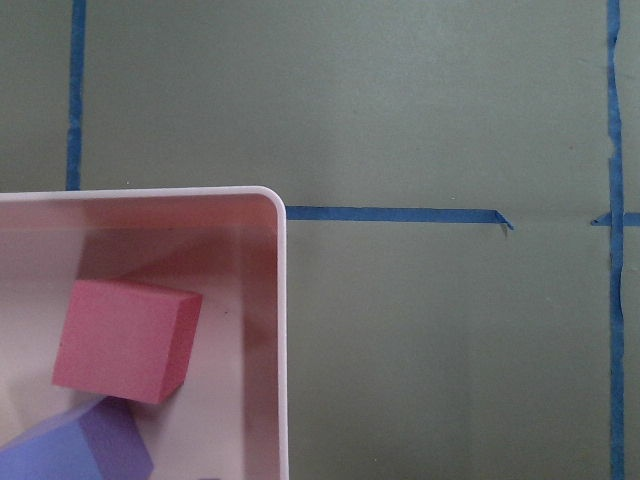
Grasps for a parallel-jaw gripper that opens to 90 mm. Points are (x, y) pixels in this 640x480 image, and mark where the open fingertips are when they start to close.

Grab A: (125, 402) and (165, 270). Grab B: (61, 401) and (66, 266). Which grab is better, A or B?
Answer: A

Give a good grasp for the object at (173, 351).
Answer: [[113, 400], [145, 266]]

